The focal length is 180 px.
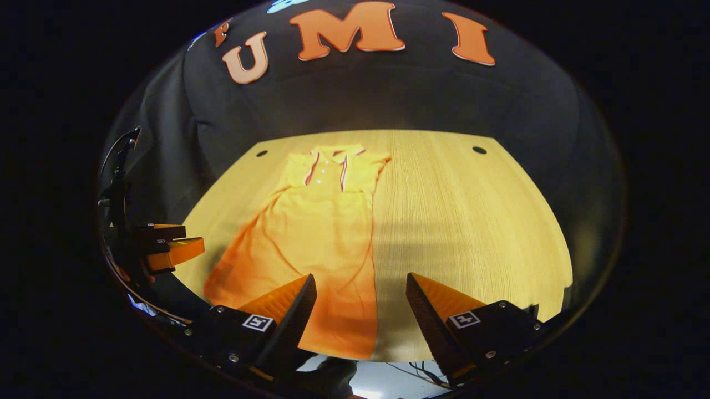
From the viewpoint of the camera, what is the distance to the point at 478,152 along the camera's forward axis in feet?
1.515

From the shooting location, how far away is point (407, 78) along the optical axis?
429mm

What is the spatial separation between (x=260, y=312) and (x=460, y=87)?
2.421 ft

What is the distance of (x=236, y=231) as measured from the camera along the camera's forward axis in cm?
33.3

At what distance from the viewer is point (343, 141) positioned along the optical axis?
0.618m

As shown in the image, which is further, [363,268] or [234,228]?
[234,228]

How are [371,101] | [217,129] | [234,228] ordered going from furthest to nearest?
[217,129] > [371,101] > [234,228]

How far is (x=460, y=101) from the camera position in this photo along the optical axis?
0.449 m

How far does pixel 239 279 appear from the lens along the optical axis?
234 millimetres

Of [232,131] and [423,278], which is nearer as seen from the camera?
[423,278]

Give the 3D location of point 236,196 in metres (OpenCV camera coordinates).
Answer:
(-0.363, -0.029, 0.453)

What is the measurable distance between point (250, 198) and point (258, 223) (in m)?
0.148

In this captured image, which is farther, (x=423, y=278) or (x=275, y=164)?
(x=275, y=164)

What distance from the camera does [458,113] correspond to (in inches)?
19.51

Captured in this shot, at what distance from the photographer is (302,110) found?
0.611 meters

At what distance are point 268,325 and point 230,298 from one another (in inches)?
9.81

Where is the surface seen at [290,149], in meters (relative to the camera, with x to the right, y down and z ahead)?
(-0.254, -0.243, 0.635)

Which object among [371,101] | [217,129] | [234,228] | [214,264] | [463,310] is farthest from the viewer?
[217,129]

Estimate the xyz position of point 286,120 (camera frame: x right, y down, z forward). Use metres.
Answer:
(-0.305, -0.419, 0.660)

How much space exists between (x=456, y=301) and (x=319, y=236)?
0.242 meters

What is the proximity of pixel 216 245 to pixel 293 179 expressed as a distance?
0.884 feet

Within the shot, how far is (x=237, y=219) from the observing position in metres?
0.366

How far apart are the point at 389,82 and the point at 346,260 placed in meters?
0.607
